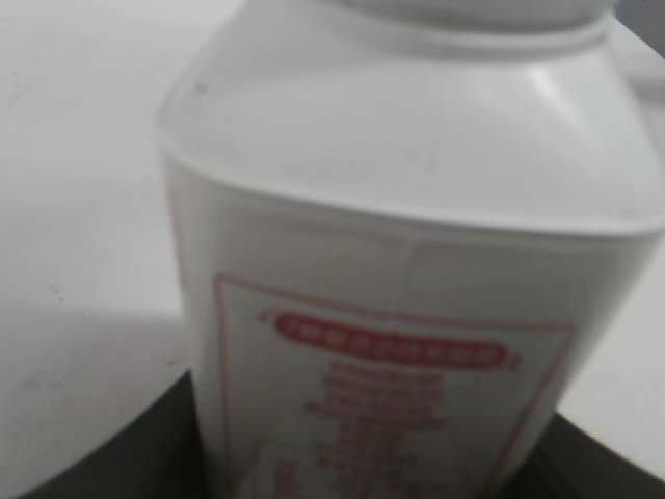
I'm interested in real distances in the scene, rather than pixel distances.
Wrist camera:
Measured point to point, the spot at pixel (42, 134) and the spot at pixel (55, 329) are 106 mm apart.
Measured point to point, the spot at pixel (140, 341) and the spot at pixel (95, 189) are 75 mm apart.
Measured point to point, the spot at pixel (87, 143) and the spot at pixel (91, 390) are 119 mm apart.
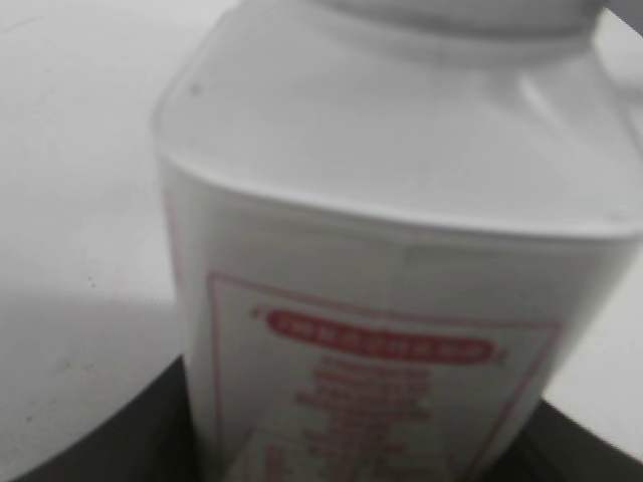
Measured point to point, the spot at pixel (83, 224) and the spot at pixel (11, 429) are 74 mm apart.
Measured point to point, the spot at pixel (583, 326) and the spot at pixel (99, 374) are 143 mm apart.
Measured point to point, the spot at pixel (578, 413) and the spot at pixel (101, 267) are 147 mm apart.
